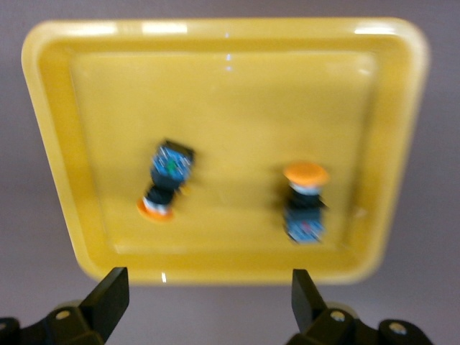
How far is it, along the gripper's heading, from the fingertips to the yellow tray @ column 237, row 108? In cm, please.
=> 12.4 centimetres
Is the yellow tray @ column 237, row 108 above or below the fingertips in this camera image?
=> above
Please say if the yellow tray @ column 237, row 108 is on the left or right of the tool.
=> right
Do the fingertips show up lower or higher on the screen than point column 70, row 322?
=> higher
